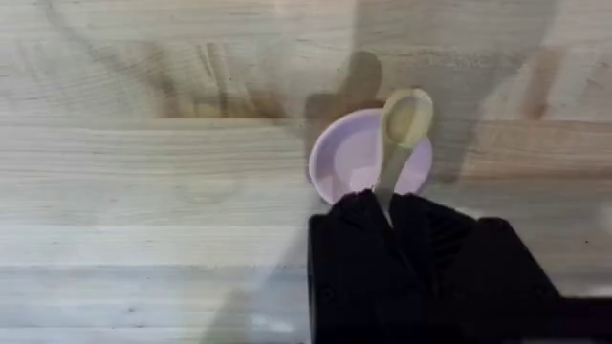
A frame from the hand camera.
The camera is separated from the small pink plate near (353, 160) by 22.9 cm.
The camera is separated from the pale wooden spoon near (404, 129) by 19.3 cm.
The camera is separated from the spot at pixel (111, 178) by 24.1 cm.
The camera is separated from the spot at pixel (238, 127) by 22.1 cm.
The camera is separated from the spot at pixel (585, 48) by 19.7 cm.
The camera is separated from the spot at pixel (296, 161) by 23.6 cm.
